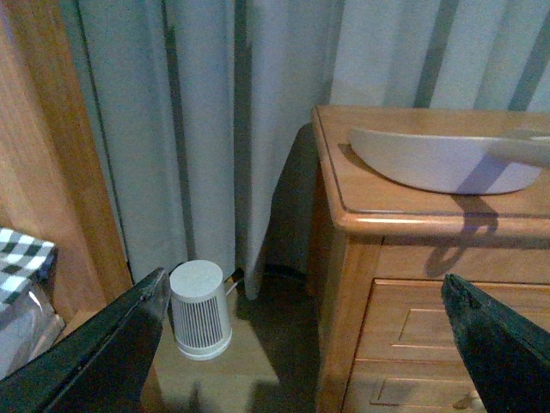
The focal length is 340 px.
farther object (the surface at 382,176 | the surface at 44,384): surface at 382,176
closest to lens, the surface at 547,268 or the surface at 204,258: surface at 547,268
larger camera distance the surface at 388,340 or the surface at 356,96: surface at 356,96
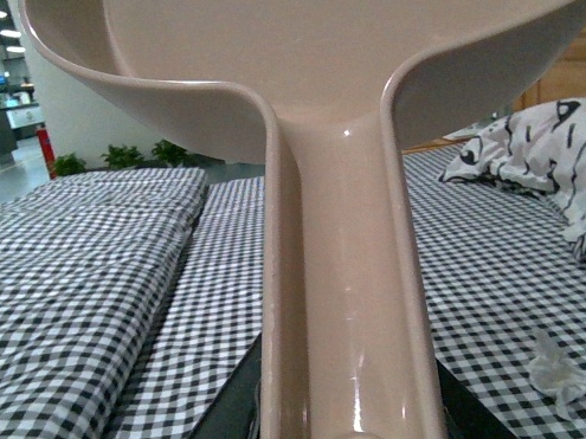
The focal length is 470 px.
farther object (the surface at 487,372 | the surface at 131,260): surface at 131,260
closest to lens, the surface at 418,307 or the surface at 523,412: surface at 418,307
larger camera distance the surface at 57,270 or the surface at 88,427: surface at 57,270
